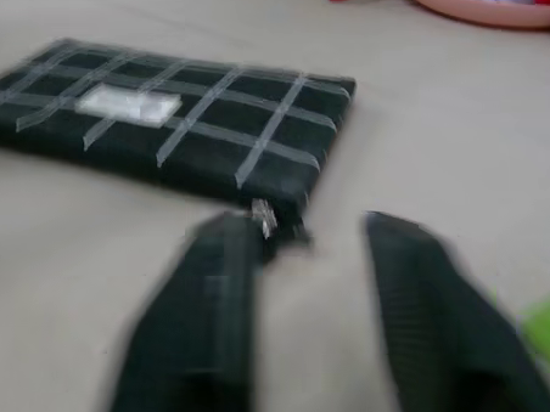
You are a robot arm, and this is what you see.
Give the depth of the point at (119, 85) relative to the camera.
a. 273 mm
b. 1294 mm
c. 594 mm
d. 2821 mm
a
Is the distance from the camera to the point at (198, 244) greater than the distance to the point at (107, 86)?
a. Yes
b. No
b
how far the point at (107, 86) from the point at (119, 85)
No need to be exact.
7 mm
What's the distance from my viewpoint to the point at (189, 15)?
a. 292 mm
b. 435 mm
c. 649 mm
b
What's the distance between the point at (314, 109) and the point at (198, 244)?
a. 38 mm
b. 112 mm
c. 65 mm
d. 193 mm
d
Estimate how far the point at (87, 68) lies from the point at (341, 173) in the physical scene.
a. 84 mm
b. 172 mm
b
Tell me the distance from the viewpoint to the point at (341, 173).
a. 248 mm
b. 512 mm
a
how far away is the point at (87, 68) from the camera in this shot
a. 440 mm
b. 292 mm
b
